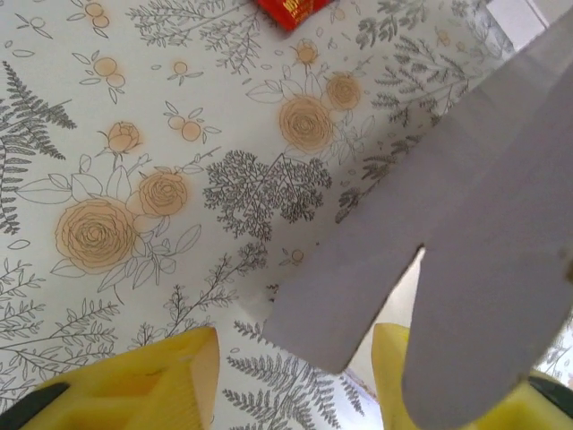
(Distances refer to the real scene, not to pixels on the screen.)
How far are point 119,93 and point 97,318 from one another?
129 millimetres

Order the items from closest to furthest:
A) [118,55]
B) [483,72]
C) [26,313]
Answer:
[26,313]
[118,55]
[483,72]

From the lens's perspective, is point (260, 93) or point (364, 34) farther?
point (364, 34)

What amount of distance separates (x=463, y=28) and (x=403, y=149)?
14.2cm

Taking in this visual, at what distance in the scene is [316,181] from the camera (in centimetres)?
23.7

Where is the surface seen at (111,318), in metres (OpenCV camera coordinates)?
(-0.095, 0.055, 0.185)

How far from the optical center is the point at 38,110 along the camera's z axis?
0.19 m

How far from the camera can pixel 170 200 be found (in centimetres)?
20.5

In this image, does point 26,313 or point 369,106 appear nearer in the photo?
point 26,313

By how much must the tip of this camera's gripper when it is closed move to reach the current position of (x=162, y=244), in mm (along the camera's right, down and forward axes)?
(-75, -18, 106)

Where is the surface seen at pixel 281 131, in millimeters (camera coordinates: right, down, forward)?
(-5, -57, 235)

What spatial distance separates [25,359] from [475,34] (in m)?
0.41

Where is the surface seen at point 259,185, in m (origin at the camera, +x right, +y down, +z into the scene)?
(-0.019, -0.019, 0.224)

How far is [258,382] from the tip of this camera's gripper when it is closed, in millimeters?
129

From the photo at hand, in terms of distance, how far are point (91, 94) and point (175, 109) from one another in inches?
1.83

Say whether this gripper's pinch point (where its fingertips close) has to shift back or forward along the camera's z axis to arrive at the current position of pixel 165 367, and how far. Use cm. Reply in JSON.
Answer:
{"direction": "back", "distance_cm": 2.4}

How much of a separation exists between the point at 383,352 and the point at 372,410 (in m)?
0.17

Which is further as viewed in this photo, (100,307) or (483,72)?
(483,72)

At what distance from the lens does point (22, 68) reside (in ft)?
0.63

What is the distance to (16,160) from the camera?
0.18 m

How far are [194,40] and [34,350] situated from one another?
0.20 m

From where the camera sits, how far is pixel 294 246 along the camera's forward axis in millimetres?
225

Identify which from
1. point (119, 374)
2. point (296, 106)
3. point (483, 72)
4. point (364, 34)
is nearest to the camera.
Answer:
point (119, 374)

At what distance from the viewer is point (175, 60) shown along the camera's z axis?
22.0 centimetres

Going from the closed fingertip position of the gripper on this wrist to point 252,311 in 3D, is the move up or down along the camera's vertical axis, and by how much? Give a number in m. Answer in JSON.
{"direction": "down", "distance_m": 0.023}

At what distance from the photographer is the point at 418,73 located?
283 mm

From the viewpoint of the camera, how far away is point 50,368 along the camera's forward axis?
173 mm
